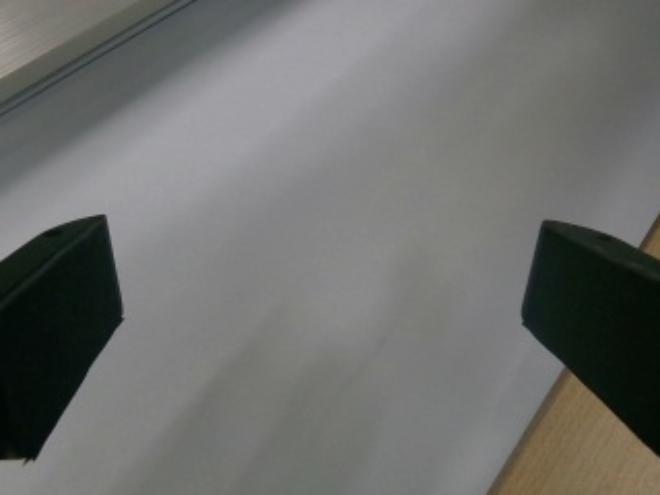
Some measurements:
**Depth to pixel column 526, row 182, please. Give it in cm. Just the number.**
17.8

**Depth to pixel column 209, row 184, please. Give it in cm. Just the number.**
17.3

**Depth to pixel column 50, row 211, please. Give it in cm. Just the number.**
16.3

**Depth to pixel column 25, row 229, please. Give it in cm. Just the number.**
15.8

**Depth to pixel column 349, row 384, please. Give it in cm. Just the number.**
13.3

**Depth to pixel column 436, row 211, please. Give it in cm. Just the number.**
16.9

